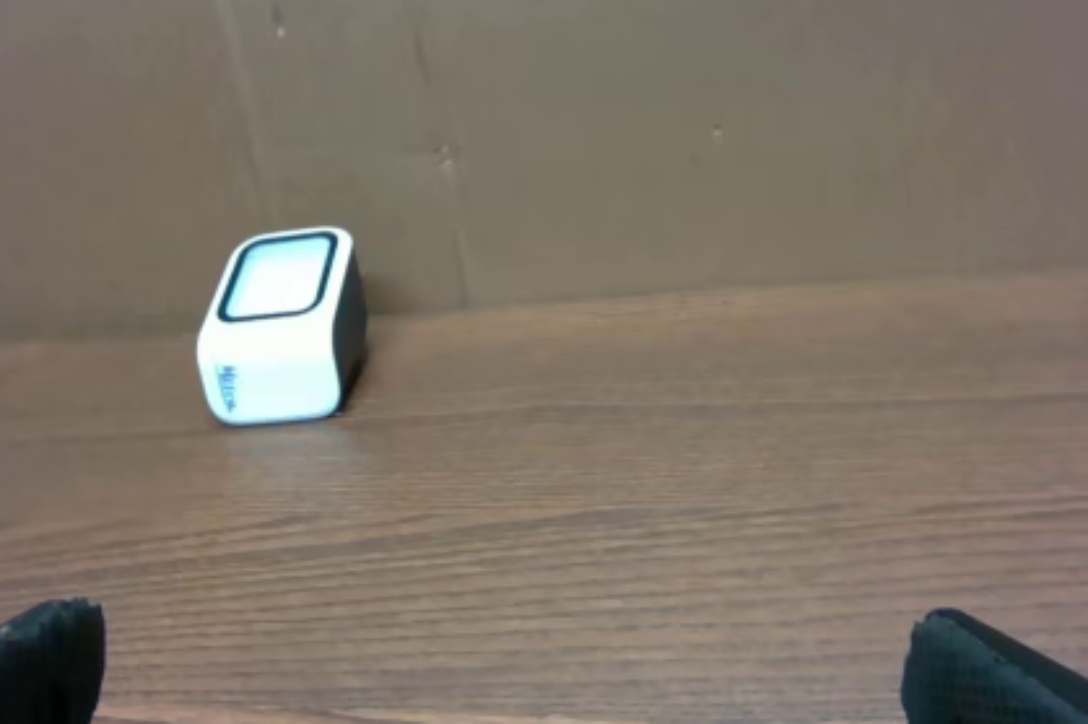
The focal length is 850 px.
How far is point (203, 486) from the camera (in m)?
0.482
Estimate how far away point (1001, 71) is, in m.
0.503
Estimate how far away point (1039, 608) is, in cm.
30.7
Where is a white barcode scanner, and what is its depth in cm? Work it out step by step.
Location: (281, 341)
Opposite edges: (201, 333), (366, 319)
Size in the image = √((366 - 201)² + (333 - 319)²) = 166 px
Physical size ≈ 10.7 cm
Distance from the camera = focal length × physical size / size in the image = 850 × 10.7 / 166 = 54.8 cm
